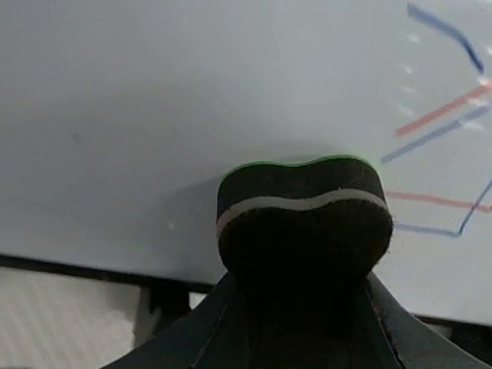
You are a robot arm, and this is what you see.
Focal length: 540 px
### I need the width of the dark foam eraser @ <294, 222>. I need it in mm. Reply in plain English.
My estimate is 27 mm.

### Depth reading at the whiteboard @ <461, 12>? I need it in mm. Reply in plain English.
The depth is 101 mm.

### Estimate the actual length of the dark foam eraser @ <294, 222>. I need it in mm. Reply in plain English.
39 mm or so.

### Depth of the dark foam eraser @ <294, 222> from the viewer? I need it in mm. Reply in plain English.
It's roughly 118 mm from the lens.

